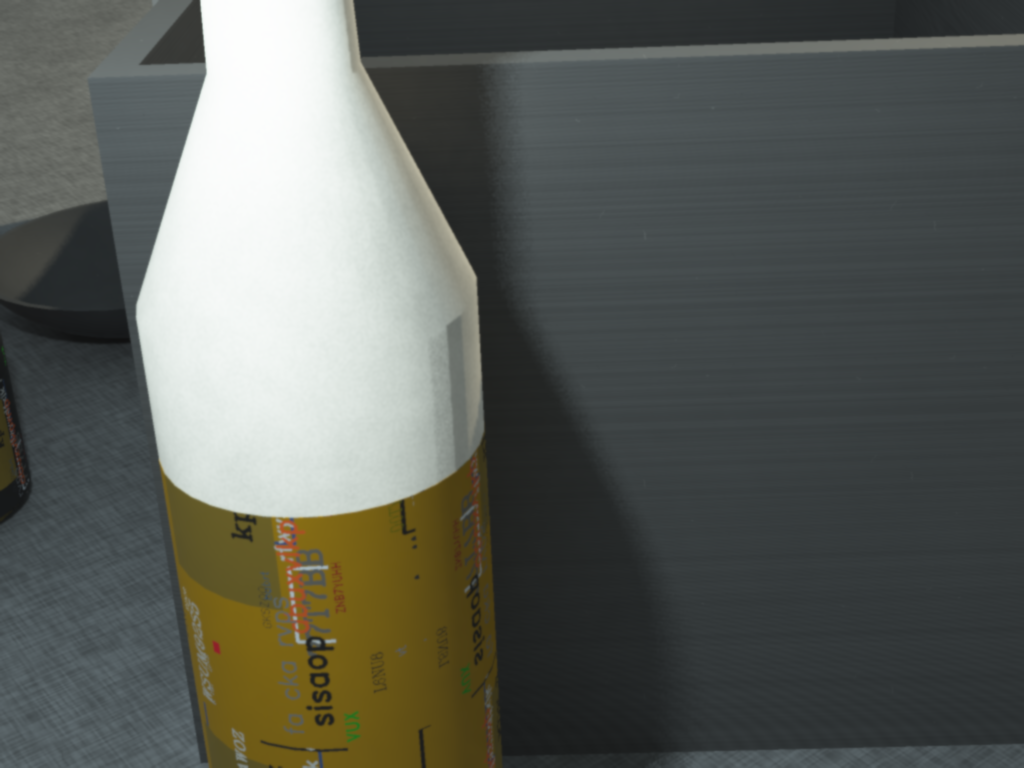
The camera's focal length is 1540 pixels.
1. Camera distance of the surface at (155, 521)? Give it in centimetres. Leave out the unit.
61.7
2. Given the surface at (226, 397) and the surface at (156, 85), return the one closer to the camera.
surface at (226, 397)
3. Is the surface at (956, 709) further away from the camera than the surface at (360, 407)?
Yes.
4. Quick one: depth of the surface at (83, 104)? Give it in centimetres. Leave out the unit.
115.2
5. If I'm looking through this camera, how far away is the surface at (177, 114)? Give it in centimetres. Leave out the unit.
39.1
